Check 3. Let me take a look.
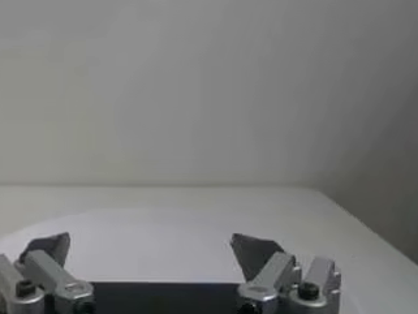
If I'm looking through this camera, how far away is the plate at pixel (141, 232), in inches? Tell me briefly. Close to 18.0 inches.
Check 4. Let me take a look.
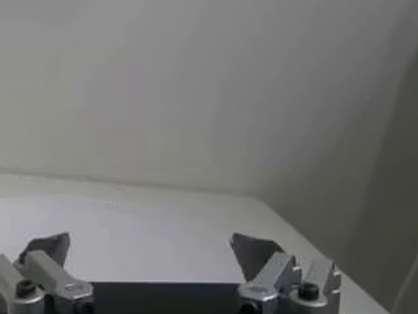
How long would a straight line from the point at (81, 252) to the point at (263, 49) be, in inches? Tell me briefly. Estimated: 16.3 inches.
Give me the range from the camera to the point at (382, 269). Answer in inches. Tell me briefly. Somewhere near 32.8 inches.
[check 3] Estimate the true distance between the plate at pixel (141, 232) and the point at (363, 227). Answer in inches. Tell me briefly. It's about 11.1 inches.
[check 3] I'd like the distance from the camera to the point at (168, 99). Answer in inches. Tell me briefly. 24.2 inches or so.
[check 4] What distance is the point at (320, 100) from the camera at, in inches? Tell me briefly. It's roughly 27.9 inches from the lens.
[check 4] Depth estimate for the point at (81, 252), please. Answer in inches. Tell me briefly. Looks like 15.7 inches.
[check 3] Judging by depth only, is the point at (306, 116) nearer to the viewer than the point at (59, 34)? no
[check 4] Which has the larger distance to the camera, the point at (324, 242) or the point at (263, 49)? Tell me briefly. The point at (324, 242), it's more distant.
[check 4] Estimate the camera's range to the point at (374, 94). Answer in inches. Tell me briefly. I'd say 28.8 inches.
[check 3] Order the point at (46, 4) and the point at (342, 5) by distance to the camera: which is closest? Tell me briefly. Closer: the point at (46, 4)
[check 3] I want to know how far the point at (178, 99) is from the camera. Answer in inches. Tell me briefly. The camera is 24.3 inches from the point at (178, 99).
